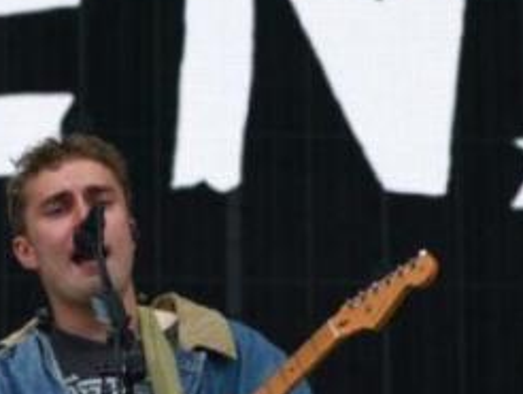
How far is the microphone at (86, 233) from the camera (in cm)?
865.6
